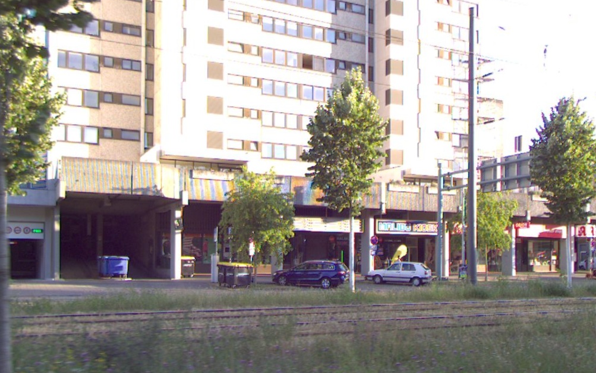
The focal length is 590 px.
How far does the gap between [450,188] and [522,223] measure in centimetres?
963

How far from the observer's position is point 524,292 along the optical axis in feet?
63.2

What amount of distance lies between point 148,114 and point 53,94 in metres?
35.3

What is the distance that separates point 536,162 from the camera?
22661 mm

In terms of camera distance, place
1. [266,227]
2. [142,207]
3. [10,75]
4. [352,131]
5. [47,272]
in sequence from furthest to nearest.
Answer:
[142,207] > [47,272] > [266,227] > [352,131] > [10,75]

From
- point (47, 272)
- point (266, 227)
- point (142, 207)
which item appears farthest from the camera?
point (142, 207)

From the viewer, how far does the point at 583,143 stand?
73.8ft

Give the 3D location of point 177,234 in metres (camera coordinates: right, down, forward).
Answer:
(-7.69, 2.99, 37.19)

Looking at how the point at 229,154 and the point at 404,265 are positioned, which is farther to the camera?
the point at 229,154

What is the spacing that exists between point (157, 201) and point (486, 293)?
2740cm

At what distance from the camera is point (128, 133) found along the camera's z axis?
156 feet

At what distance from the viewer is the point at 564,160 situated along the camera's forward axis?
22.1 metres

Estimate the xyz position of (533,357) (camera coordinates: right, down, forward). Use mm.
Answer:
(2385, 1661, 5861)

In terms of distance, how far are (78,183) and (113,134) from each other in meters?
16.3

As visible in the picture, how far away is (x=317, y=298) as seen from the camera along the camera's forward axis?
15.9 metres

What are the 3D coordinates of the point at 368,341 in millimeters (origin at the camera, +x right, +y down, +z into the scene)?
(830, 1752, 6780)

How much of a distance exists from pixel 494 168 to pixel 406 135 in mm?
21766

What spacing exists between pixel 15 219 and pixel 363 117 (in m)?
25.4

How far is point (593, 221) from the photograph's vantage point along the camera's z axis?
55168 millimetres

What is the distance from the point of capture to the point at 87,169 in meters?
31.9

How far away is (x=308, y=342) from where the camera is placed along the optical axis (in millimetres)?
7512

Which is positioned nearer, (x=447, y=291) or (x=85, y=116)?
(x=447, y=291)
